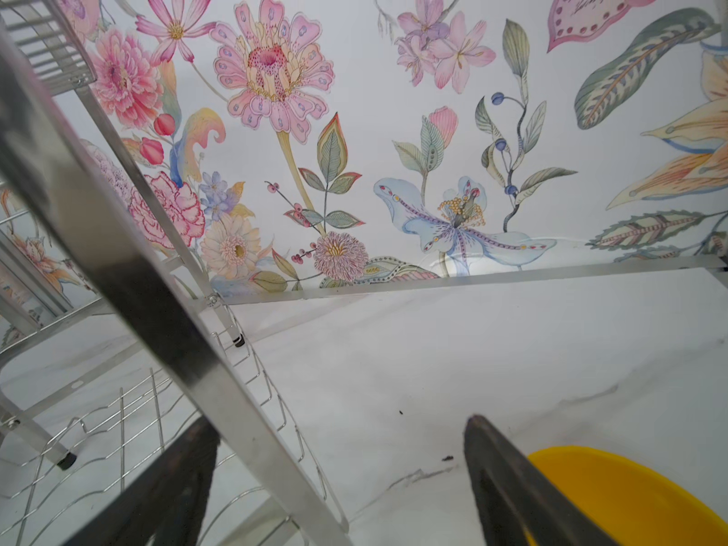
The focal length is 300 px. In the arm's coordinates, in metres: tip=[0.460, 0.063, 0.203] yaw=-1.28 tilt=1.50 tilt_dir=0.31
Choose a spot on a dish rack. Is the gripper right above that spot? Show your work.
Dish rack: pixel (7, 50)
Where the gripper would land: below the picture
Error right in the picture ≈ -0.050 m
Error up in the picture ≈ 0.033 m
Picture right, in the arm's axes = (cos(yaw), sin(yaw)) = (cos(-1.28), sin(-1.28)) = (0.287, -0.958)
Picture up, in the arm's axes = (-sin(yaw), cos(yaw)) = (0.958, 0.287)
Move = error right × picture right + error up × picture up = -0.050 × (0.287, -0.958) + 0.033 × (0.958, 0.287) = (0.017, 0.057) m
Goal = tip + move = (0.460, 0.063) + (0.017, 0.057) = (0.477, 0.120) m
Distance to move = √(0.017² + 0.057²) = 0.059 m
Lined up (within 0.02 m)? 0.059 ≥ 0.02, so no
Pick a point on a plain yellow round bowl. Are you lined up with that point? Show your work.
Plain yellow round bowl: pixel (647, 513)
Where the gripper would land: below the picture
Error right in the picture ≈ 0.134 m
Error up in the picture ≈ 0.019 m
Picture right, in the arm's axes = (cos(yaw), sin(yaw)) = (cos(-1.28), sin(-1.28)) = (0.287, -0.958)
Picture up, in the arm's axes = (-sin(yaw), cos(yaw)) = (0.958, 0.287)
Move = error right × picture right + error up × picture up = 0.134 × (0.287, -0.958) + 0.019 × (0.958, 0.287) = (0.057, -0.123) m
Goal = tip + move = (0.460, 0.063) + (0.057, -0.123) = (0.517, -0.060) m
Distance to move = √(0.057² + (-0.123)²) = 0.136 m
Lined up (within 0.02 m)? 0.136 ≥ 0.02, so no
